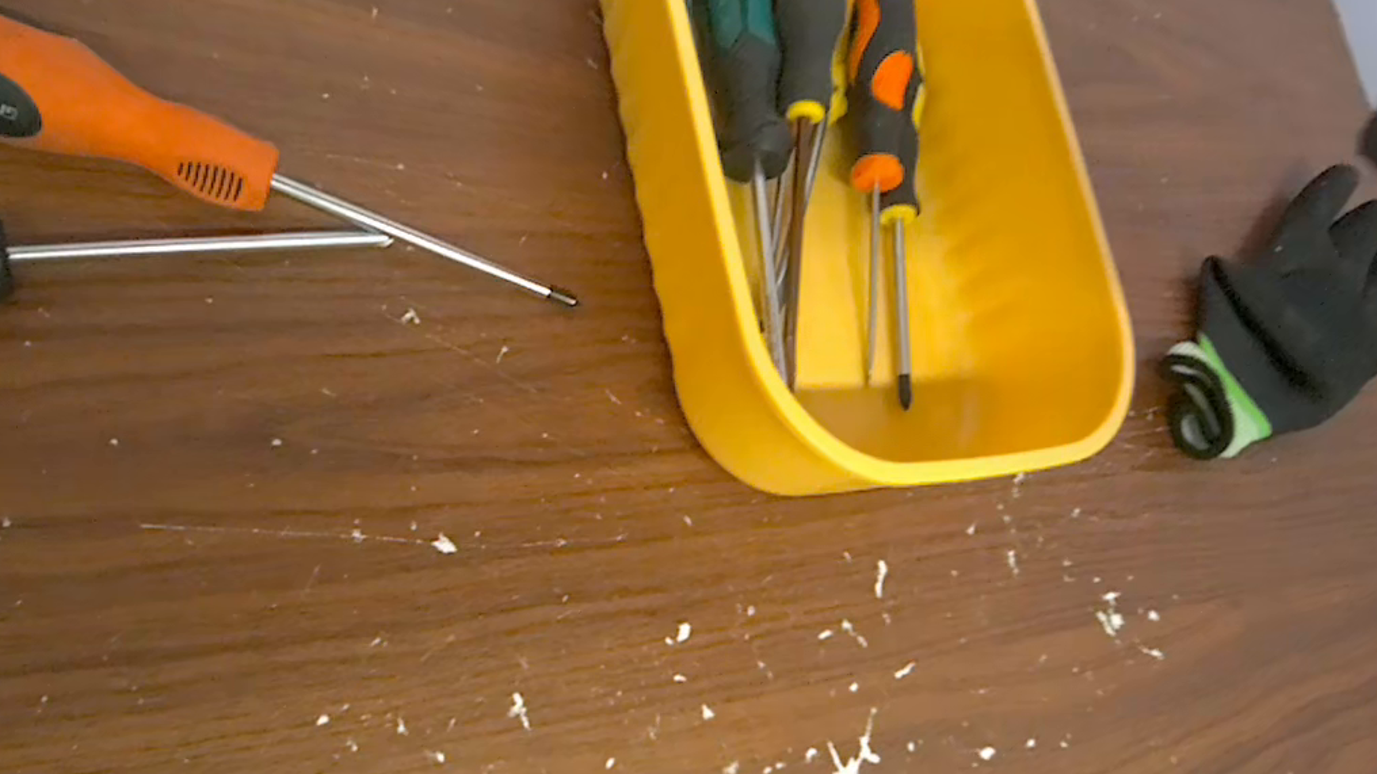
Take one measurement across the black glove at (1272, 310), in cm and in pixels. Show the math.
True size ~ 9.5 cm
Edges: (1231, 257), (1347, 406)
Size in pixels = sqrt((1347 - 1231)**2 + (406 - 257)**2) = 189 px
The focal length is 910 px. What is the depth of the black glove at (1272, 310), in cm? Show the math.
Distance from the camera = focal length * true size / size in pixels = 910 * 9.5 / 189 = 45.7 cm
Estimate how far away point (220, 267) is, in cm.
26.1
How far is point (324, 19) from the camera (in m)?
0.30
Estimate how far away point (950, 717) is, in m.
0.33
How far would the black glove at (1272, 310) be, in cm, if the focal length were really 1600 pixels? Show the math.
Distance from the camera = focal length * true size / size in pixels = 1600 * 9.5 / 189 = 80.4 cm
